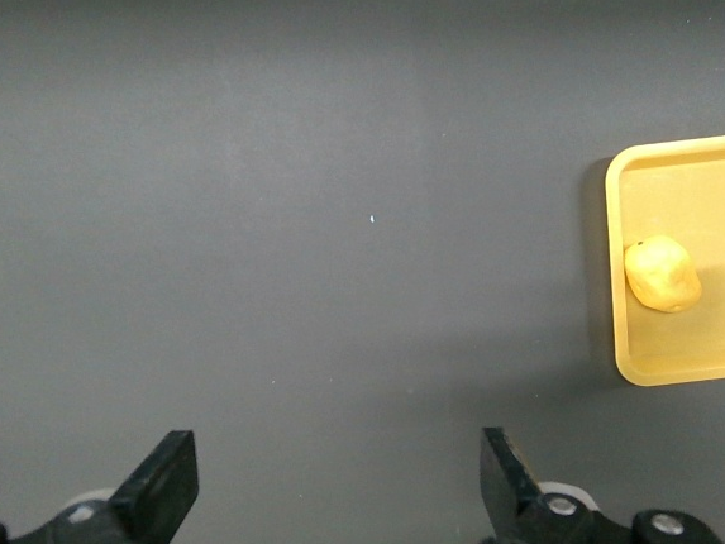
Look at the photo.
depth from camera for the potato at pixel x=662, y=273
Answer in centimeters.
Approx. 50.0 centimeters.

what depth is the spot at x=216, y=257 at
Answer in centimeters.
Approx. 55.8 centimeters.

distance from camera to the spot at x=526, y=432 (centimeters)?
Approx. 57.1 centimeters.

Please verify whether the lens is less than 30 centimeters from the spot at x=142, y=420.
No.

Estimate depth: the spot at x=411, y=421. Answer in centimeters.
Approx. 57.3 centimeters.

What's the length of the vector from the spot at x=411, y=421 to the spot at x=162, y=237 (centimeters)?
Approx. 35.7 centimeters.

